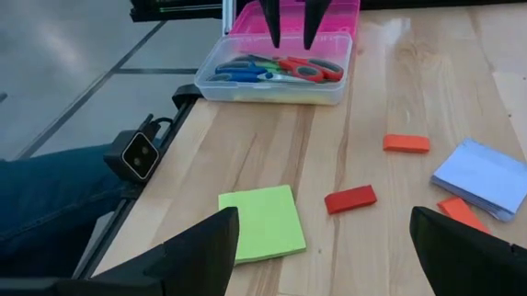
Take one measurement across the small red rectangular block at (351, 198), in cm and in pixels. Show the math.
Actual span ≈ 5.1 cm
Edges: (325, 205), (374, 193)
Apparent span = √((374 − 325)² + (205 − 193)²) = 50 px
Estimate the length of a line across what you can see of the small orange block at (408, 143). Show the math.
Actual span ≈ 4.9 cm
Edges: (383, 142), (428, 145)
Apparent span = √((428 − 383)² + (145 − 142)²) = 45 px
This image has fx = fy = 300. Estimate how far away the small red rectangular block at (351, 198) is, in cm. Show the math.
Distance from the camera = focal length × actual span ÷ apparent span = 300 × 5.1 ÷ 50 = 30.6 cm
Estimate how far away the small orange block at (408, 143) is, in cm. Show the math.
Distance from the camera = focal length × actual span ÷ apparent span = 300 × 4.9 ÷ 45 = 32.7 cm
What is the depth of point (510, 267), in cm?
6.3
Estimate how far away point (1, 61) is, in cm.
253.7
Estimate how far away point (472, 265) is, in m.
0.07
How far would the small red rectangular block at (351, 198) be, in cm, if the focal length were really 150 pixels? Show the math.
Distance from the camera = focal length × actual span ÷ apparent span = 150 × 5.1 ÷ 50 = 15.3 cm
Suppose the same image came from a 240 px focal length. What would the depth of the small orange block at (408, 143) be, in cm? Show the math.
Distance from the camera = focal length × actual span ÷ apparent span = 240 × 4.9 ÷ 45 = 26.1 cm
